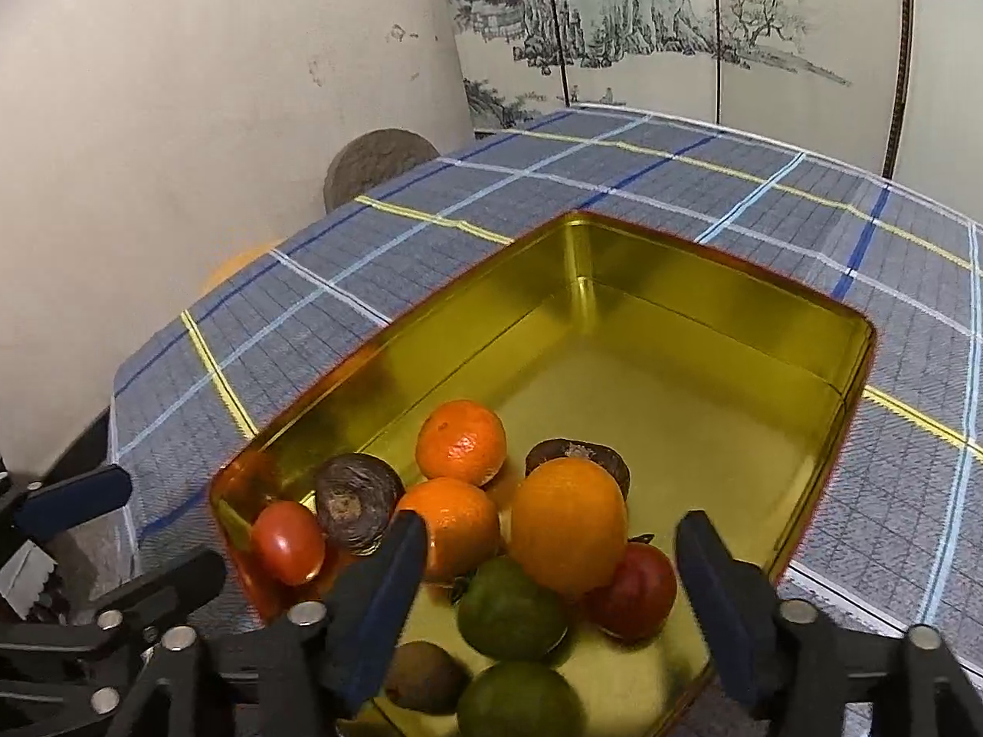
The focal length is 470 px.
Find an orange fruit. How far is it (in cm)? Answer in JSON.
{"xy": [568, 510], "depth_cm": 12.3}
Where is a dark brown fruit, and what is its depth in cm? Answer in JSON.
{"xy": [427, 679], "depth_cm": 12.4}
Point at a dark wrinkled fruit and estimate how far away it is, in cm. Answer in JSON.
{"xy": [359, 489], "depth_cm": 16.8}
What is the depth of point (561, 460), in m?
0.136
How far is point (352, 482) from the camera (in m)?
0.168
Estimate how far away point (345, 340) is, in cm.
27.6
